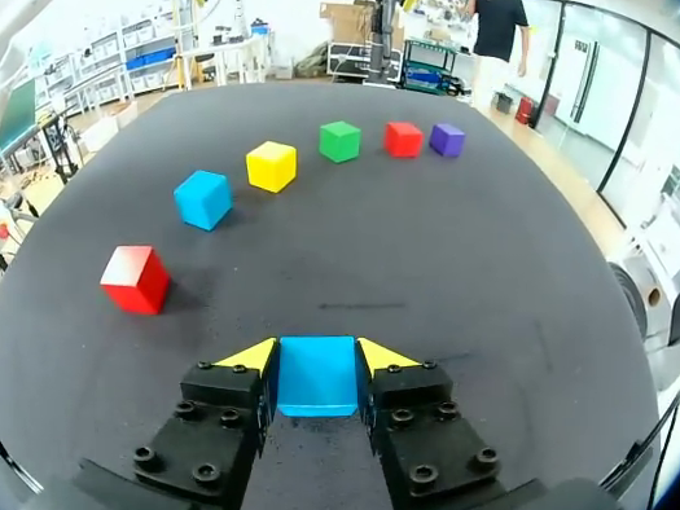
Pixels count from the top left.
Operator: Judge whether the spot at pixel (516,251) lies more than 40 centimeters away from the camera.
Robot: nope
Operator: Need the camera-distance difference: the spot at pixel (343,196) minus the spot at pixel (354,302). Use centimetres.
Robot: 6.6 centimeters
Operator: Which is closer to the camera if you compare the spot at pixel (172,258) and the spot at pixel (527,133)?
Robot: the spot at pixel (172,258)
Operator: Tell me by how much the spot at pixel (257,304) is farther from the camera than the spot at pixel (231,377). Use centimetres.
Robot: 8.6 centimeters
